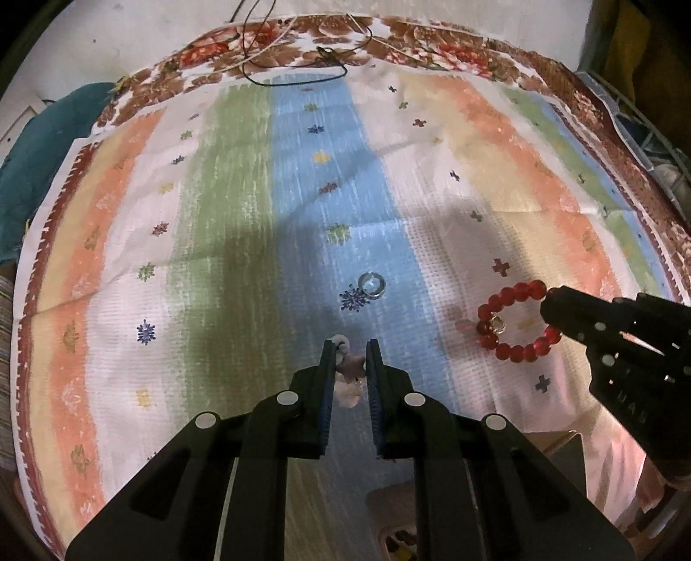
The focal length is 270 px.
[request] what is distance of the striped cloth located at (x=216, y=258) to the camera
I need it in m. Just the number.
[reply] 0.214
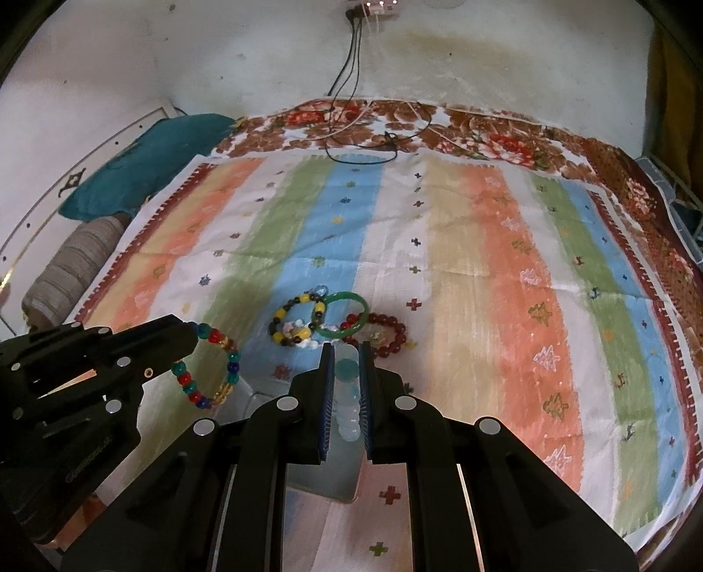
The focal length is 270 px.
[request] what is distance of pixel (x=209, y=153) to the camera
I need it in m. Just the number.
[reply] 0.774
